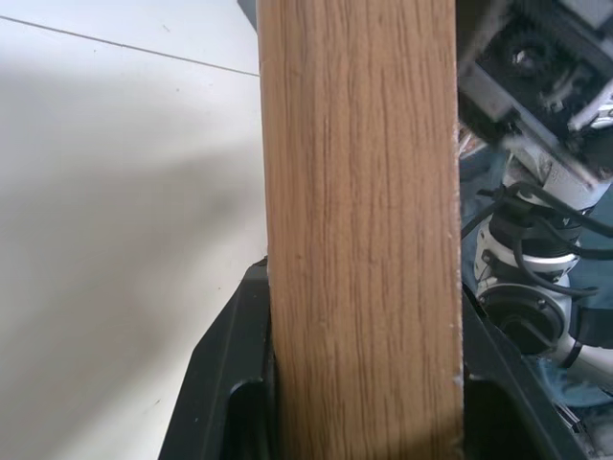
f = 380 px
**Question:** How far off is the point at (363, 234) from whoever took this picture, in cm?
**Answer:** 6.1 cm.

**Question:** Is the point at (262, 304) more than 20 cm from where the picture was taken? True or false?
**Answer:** False.

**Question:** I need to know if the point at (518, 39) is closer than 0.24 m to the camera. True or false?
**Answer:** True.

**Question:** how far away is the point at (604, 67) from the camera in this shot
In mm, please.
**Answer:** 91 mm.

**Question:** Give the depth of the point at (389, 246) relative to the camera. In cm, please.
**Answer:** 6.1 cm.

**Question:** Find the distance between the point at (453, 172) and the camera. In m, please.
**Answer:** 0.061 m.

